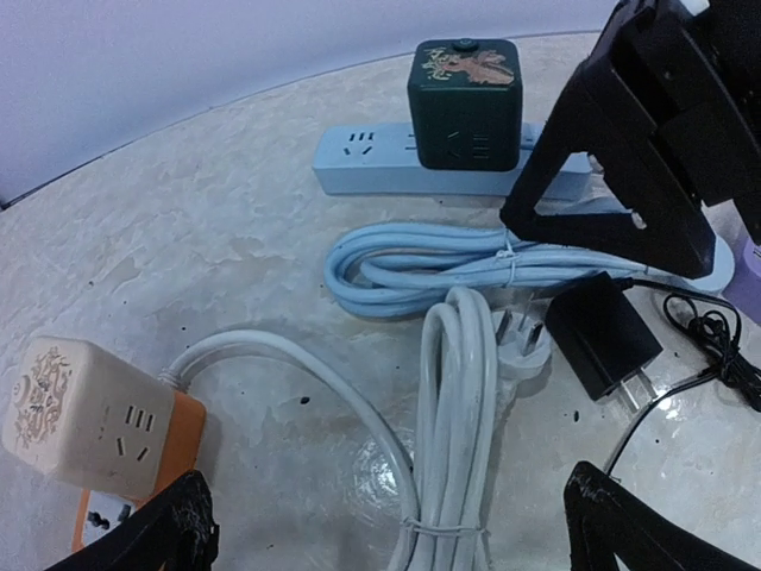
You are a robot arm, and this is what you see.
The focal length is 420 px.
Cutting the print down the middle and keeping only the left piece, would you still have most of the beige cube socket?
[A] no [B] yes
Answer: B
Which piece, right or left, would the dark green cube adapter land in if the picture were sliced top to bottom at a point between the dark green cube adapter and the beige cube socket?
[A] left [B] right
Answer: B
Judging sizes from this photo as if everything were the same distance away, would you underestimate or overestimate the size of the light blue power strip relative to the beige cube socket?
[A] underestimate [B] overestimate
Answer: A
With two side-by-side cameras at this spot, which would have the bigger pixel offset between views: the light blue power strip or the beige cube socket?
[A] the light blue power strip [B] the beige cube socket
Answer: B
